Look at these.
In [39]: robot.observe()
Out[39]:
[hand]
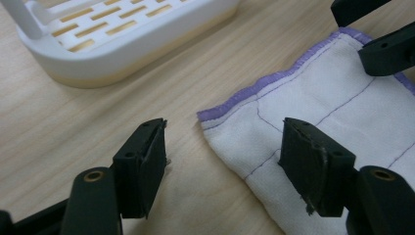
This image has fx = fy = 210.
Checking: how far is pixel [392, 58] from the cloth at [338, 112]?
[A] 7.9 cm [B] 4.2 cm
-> B
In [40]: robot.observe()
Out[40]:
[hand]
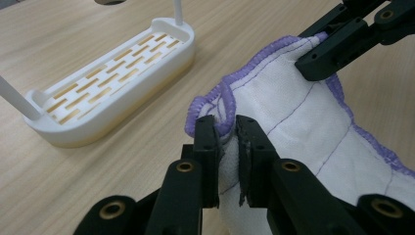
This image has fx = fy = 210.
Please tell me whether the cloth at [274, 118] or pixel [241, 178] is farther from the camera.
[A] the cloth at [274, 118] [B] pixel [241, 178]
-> A
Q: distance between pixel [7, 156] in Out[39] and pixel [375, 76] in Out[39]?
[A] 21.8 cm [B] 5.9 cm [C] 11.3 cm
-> A
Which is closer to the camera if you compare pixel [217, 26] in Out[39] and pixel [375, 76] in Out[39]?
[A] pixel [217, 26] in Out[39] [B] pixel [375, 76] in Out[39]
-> B
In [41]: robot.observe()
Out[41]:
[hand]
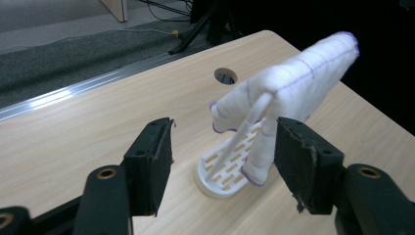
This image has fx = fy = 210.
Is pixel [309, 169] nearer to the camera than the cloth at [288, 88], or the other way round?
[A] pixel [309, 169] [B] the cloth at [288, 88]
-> A
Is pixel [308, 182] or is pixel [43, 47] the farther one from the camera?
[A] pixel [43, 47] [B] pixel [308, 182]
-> A
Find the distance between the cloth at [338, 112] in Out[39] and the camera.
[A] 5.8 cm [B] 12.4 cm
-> B
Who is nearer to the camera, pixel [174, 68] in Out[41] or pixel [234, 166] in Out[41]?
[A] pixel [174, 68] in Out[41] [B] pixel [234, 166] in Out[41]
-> B
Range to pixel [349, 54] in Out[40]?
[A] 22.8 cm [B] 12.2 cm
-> B
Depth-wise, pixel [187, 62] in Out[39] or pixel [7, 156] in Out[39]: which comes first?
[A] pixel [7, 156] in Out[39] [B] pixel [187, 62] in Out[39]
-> A
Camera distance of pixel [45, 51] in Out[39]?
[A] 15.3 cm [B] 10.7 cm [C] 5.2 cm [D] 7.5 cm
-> B
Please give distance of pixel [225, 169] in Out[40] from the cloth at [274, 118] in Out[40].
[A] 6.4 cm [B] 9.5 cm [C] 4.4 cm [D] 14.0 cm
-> C
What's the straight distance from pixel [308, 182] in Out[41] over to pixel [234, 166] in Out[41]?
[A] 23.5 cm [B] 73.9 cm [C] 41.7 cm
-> A
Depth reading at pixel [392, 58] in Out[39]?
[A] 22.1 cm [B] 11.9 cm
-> B
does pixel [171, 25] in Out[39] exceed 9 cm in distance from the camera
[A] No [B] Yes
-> B
